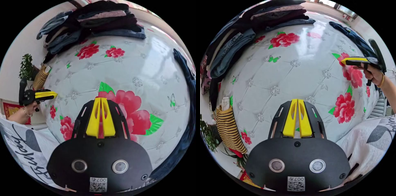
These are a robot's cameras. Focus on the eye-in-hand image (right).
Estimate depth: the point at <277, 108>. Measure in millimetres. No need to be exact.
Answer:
173
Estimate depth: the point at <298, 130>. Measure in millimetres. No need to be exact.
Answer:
167
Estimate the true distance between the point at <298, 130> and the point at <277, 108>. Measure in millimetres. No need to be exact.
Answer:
98
